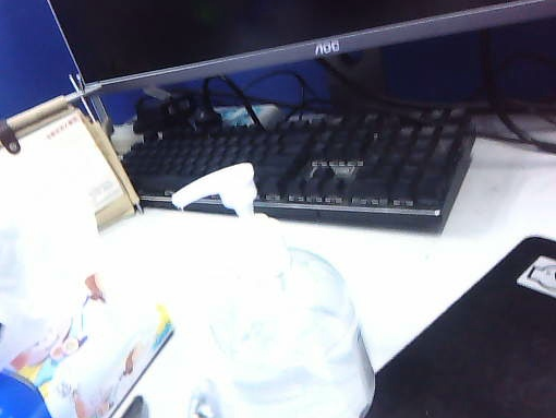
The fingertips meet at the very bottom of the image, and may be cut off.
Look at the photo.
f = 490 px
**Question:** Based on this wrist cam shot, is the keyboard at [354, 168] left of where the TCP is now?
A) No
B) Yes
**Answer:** A

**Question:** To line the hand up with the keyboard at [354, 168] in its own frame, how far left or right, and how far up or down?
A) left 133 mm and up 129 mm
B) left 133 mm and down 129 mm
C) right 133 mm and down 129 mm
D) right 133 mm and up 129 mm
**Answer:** C

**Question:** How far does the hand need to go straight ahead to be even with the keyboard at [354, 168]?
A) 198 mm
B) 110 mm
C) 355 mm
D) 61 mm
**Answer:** C

